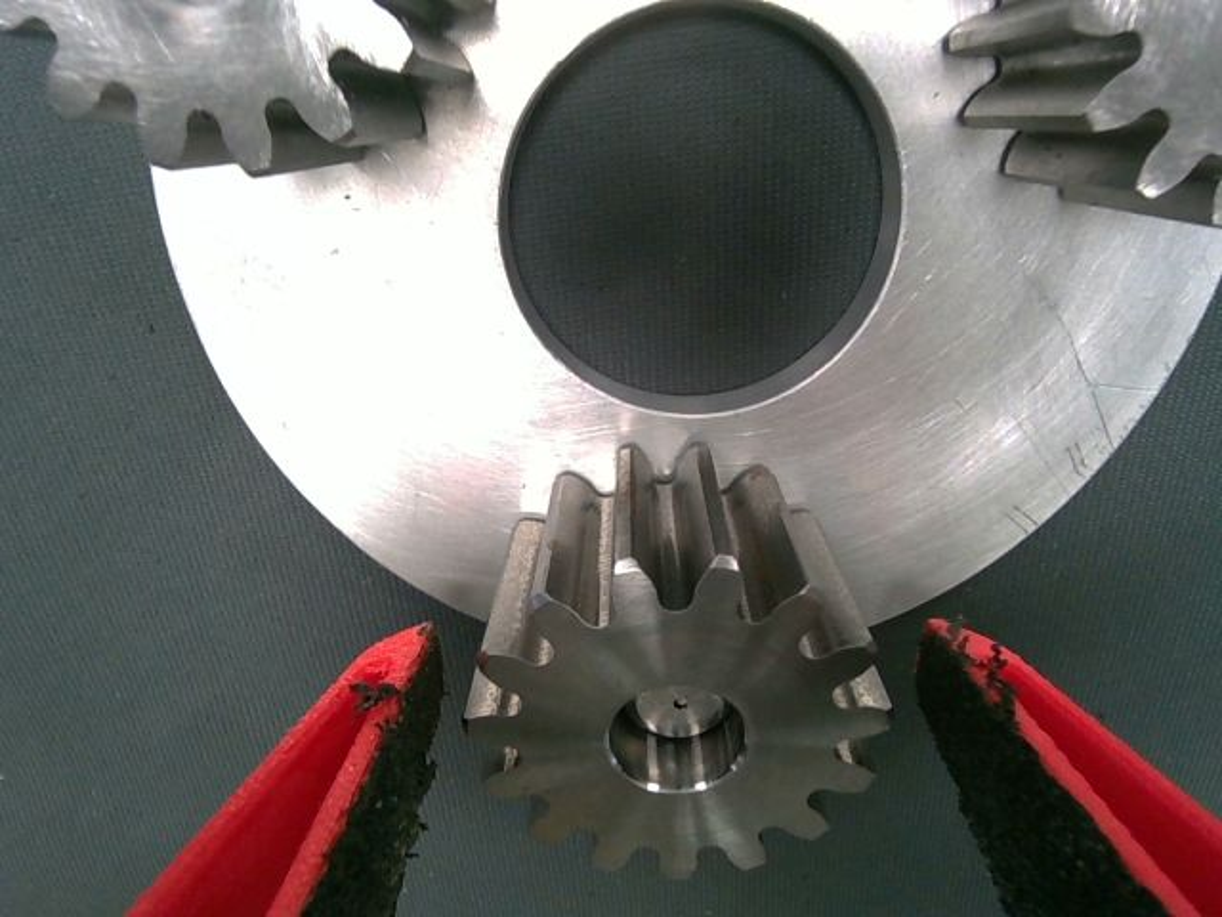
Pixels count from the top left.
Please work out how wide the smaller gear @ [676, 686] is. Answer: 46 millimetres
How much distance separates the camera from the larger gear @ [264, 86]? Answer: 61 millimetres
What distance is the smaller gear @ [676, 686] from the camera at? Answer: 88 millimetres
